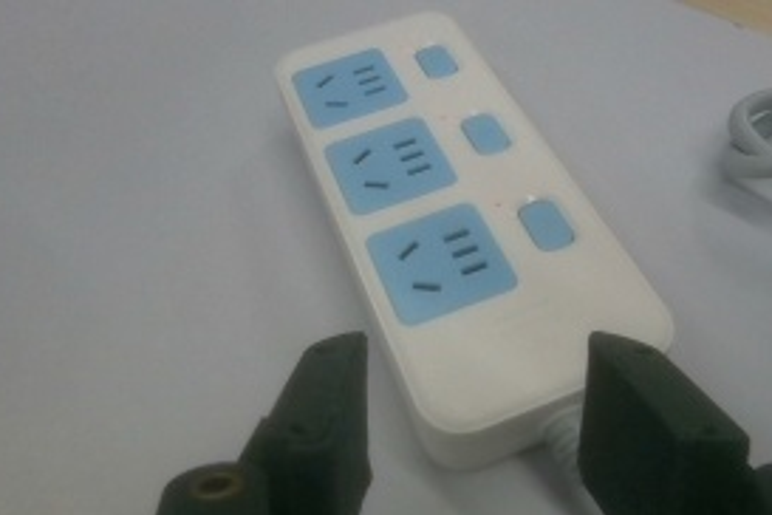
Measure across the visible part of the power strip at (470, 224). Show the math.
Actual span ~ 7.0 cm
Edge pixels: (355, 271), (573, 183)
Span in the image = sqrt((573 - 355)**2 + (271 - 183)**2) = 235 px
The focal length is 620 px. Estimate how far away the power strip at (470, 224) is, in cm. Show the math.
Depth = focal length * actual span / span in the image = 620 * 7.0 / 235 = 18.5 cm
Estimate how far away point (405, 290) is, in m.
0.168
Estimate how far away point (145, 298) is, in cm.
21.1
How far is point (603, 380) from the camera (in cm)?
9.2
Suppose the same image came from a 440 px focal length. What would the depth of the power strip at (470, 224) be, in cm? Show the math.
Depth = focal length * actual span / span in the image = 440 * 7.0 / 235 = 13.1 cm
